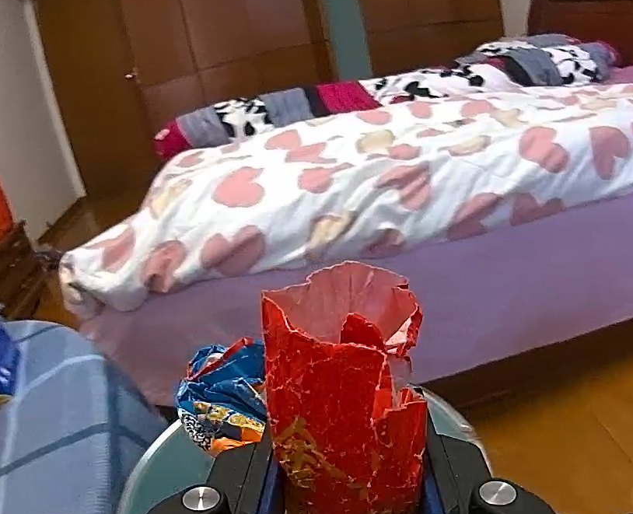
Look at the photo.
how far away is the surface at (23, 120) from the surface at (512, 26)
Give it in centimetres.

374.0 centimetres

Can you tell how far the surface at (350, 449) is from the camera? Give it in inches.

3.4 inches

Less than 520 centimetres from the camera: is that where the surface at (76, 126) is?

yes

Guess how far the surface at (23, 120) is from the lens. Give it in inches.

121.2 inches

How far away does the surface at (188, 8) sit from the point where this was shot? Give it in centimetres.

291.2 centimetres

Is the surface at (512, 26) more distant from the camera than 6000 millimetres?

no

